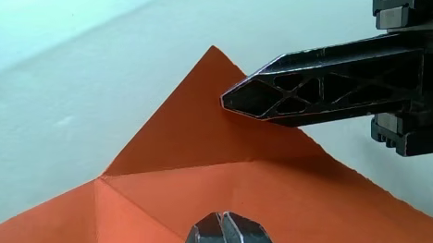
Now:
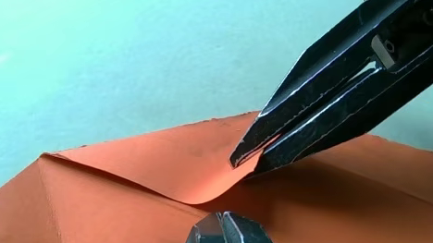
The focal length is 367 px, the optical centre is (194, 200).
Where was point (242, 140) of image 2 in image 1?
moved
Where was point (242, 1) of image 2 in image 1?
hidden
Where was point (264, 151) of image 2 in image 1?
moved
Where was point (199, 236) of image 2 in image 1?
on the gripper
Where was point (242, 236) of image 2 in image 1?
on the gripper
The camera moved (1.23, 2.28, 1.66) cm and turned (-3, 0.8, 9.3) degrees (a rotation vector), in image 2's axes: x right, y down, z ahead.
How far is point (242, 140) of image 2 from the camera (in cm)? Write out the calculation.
In image 1: it moved, so can't triangulate
Estimated depth ≈ 11.4 cm
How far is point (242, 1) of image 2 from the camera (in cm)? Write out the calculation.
In image 1: hidden, so can't triangulate
Estimated depth ≈ 20.6 cm
